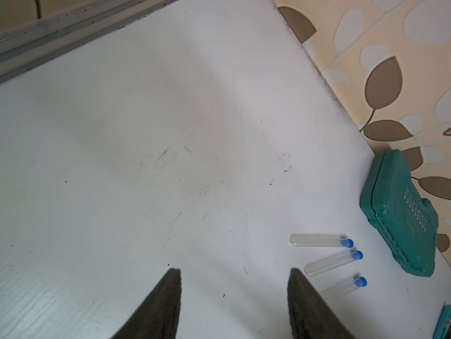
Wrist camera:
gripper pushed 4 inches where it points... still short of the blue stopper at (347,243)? Yes.
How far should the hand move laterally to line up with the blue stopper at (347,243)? Right 227 millimetres.
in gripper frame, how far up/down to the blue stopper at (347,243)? Down 207 millimetres.
